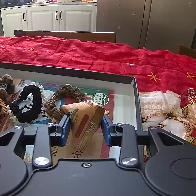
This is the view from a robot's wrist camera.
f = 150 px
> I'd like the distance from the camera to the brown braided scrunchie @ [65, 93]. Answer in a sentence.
The depth at the brown braided scrunchie @ [65, 93] is 23.9 cm.
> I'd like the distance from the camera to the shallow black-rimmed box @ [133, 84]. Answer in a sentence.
The depth at the shallow black-rimmed box @ [133, 84] is 24.7 cm.
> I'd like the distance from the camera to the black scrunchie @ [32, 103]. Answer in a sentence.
The depth at the black scrunchie @ [32, 103] is 21.9 cm.
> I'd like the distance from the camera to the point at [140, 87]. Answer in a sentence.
The depth at the point at [140, 87] is 29.3 cm.
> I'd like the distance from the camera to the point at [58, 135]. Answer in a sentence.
The depth at the point at [58, 135] is 9.2 cm.
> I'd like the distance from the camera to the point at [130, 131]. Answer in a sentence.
The depth at the point at [130, 131] is 9.0 cm.
